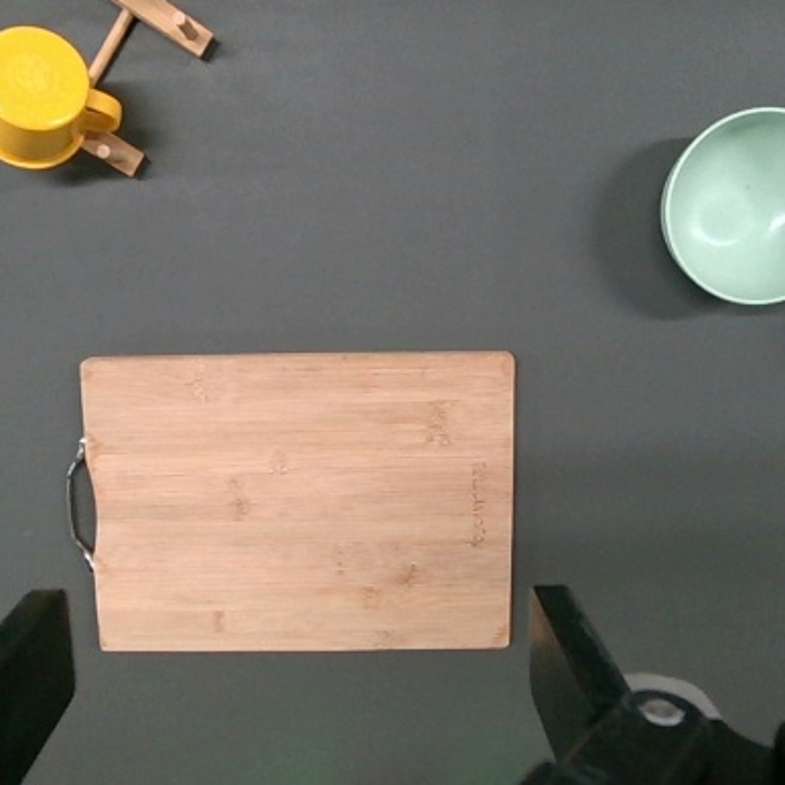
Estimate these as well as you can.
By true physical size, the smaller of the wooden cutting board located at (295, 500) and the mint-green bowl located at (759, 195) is the mint-green bowl.
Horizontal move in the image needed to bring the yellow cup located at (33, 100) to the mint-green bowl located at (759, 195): right.
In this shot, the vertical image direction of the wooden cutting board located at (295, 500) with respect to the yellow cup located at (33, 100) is down.
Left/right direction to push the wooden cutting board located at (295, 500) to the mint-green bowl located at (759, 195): right.
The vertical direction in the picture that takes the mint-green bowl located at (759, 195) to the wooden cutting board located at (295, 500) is down.
